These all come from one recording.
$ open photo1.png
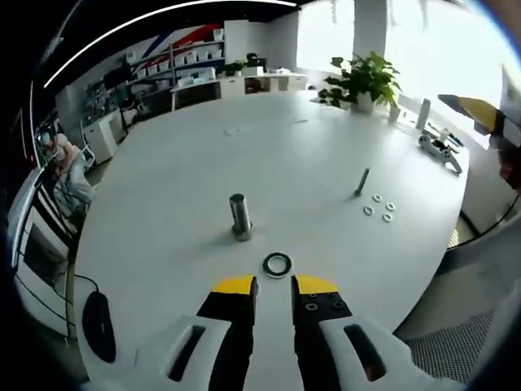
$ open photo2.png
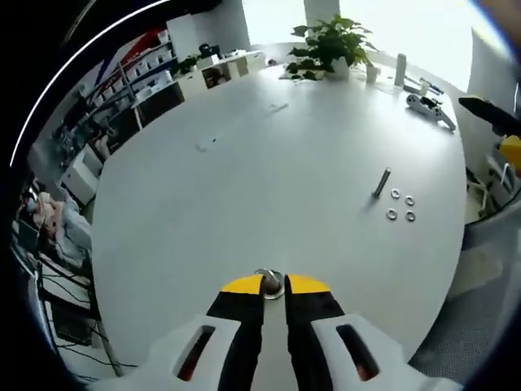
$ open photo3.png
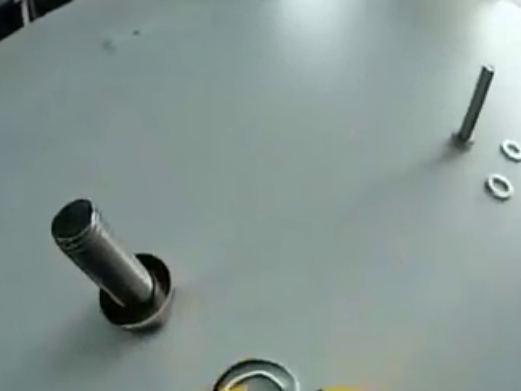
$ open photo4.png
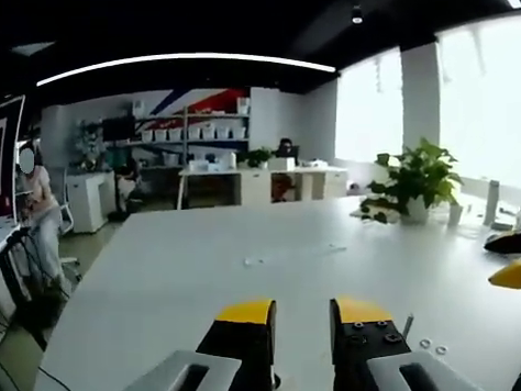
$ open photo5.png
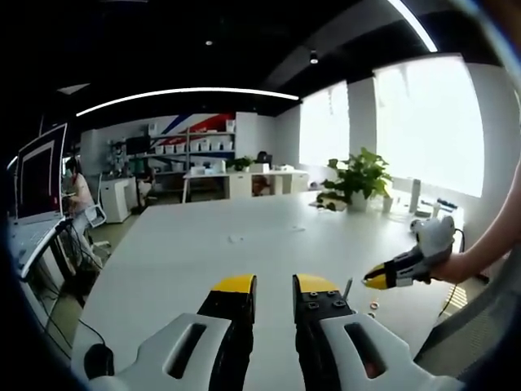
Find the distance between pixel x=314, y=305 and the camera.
6.7 cm
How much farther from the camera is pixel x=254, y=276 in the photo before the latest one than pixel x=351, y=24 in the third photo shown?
16.7 cm
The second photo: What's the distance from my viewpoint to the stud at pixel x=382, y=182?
21.7 cm
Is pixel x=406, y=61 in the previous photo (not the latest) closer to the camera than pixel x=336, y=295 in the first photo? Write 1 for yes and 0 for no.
0
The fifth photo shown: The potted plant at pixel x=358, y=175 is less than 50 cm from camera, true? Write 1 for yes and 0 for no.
0
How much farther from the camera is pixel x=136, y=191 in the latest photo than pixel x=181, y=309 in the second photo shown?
333.6 cm
